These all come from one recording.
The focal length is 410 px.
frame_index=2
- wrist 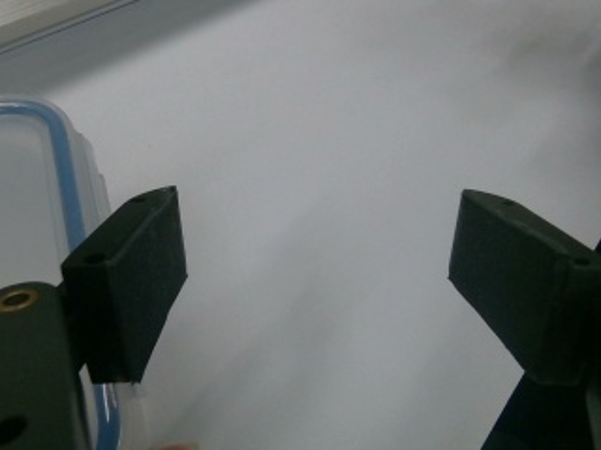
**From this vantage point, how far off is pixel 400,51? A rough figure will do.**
Close to 29 centimeters.

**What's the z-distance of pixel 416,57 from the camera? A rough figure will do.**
That's 29 centimeters.

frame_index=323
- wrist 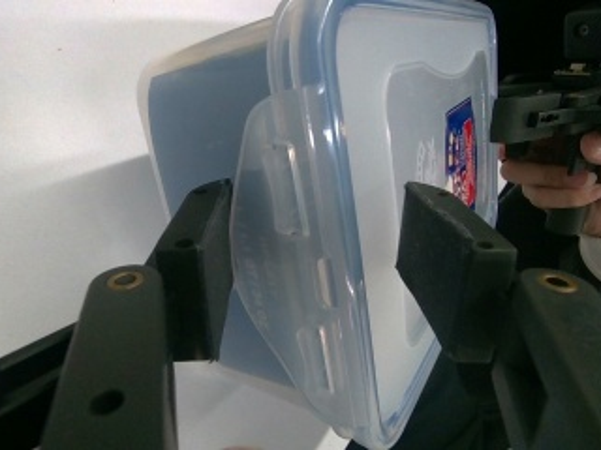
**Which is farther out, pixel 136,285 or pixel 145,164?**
My answer is pixel 145,164.

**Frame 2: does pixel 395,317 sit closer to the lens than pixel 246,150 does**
Yep.

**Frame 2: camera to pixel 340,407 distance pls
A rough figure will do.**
About 16 centimeters from the camera.

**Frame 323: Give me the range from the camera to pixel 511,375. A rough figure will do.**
About 7 centimeters from the camera.

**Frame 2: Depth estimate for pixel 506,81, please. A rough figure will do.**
Depth: 29 centimeters.

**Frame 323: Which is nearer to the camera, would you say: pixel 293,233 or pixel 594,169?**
Looks like pixel 293,233.

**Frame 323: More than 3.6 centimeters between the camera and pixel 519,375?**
Yep.

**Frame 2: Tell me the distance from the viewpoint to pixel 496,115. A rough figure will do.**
Pixel 496,115 sits about 27 centimeters away.

